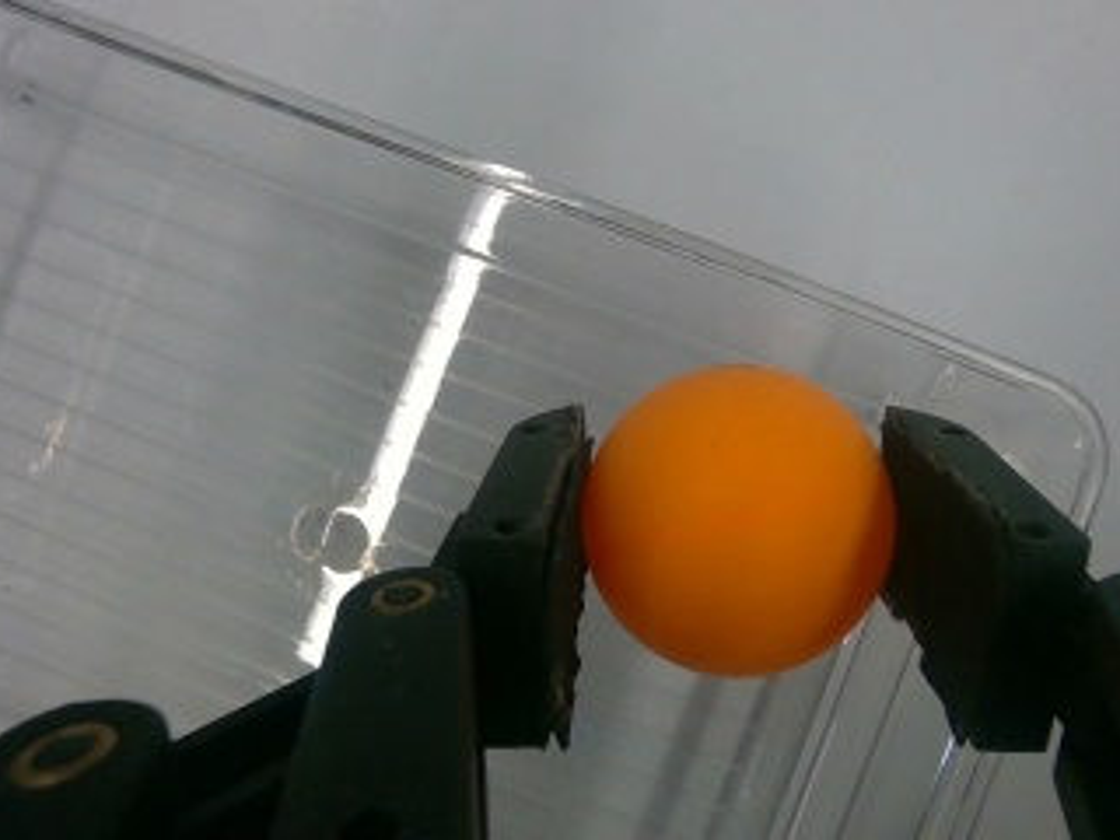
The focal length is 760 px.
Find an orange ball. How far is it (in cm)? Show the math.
Position in the image: (736, 505)
Edges: (591, 570), (883, 473)
Size in pixels = sqrt((883 - 591)**2 + (570 - 473)**2) = 308 px
Actual size ~ 3.3 cm
Distance from the camera = focal length * actual size / size in pixels = 760 * 3.3 / 308 = 8.1 cm
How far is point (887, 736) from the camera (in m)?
0.19
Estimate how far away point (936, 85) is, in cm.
18.4
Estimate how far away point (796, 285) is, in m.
0.19
